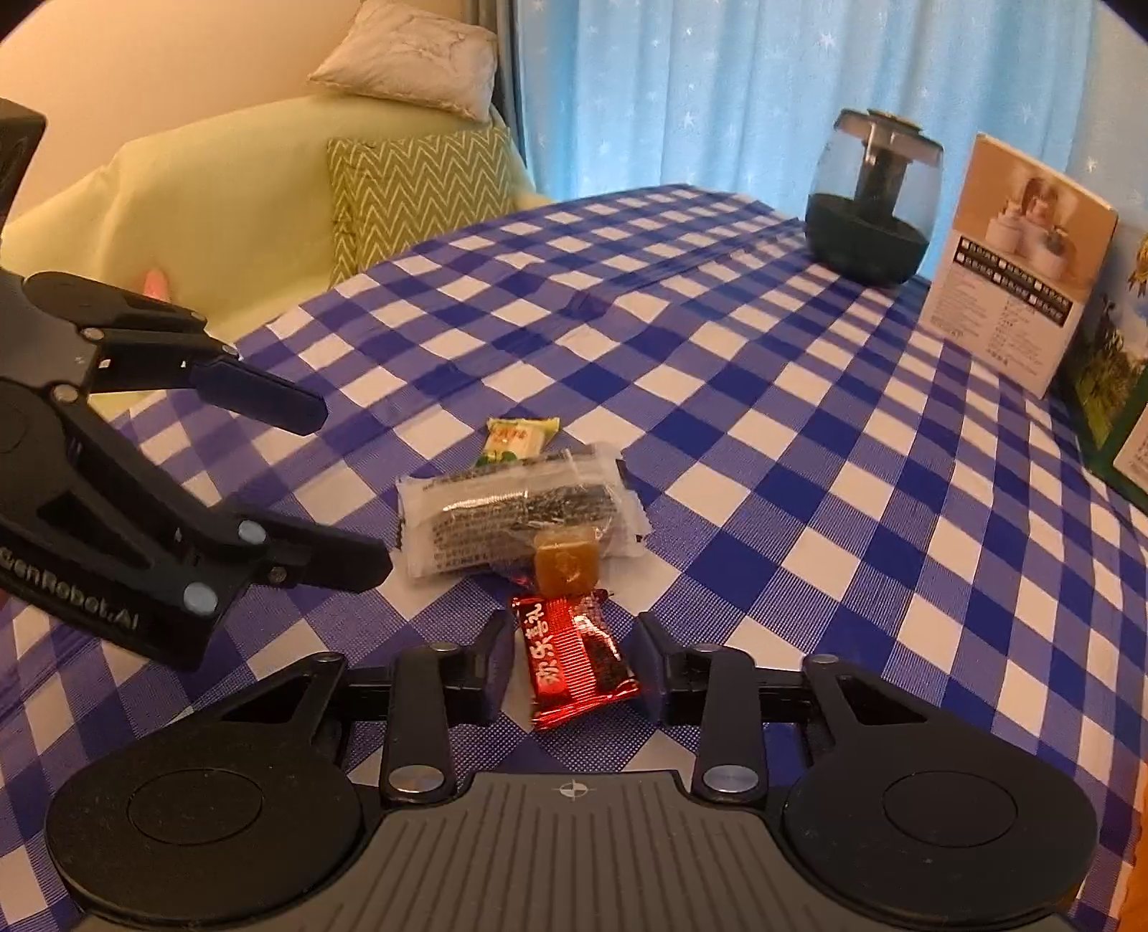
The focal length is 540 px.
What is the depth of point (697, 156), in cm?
82.3
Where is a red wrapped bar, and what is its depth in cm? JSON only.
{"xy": [577, 659], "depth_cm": 15.3}
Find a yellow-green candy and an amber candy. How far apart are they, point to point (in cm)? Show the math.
Yellow-green candy: pixel (516, 437), depth ≈ 22.2 cm
Amber candy: pixel (567, 563), depth ≈ 16.9 cm
Offset across the image ≈ 5.0 cm
Depth offset = 22.2 - 16.9 = 5.3 cm
Straight-line distance = √(offset across the image² + depth offset²) = √(5.0² + 5.3²) = 7.3 cm
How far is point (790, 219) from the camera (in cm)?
54.2
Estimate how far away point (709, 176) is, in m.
0.833
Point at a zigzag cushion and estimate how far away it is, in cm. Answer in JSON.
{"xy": [423, 193], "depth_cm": 96.3}
